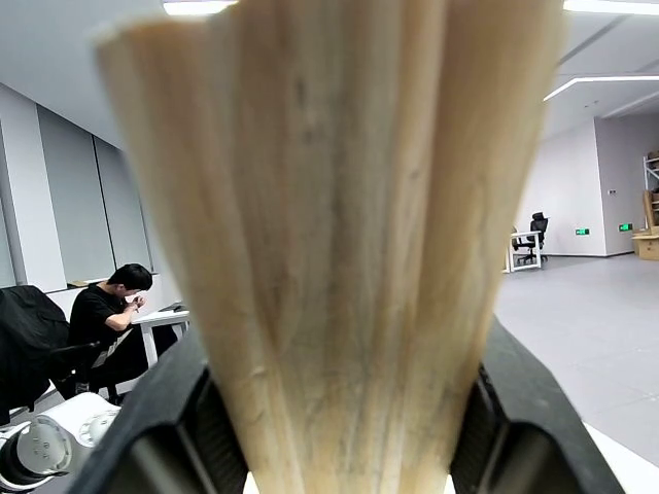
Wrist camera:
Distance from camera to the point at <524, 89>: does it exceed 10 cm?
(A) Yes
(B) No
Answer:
B
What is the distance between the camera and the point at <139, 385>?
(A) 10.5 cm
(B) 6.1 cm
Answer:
B
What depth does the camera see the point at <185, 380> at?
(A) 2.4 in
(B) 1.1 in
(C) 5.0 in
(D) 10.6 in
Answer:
A
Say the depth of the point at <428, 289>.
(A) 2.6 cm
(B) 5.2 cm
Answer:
B
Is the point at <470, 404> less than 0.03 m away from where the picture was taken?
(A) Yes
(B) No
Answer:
B
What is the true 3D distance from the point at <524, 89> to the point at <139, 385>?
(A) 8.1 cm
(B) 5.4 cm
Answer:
A
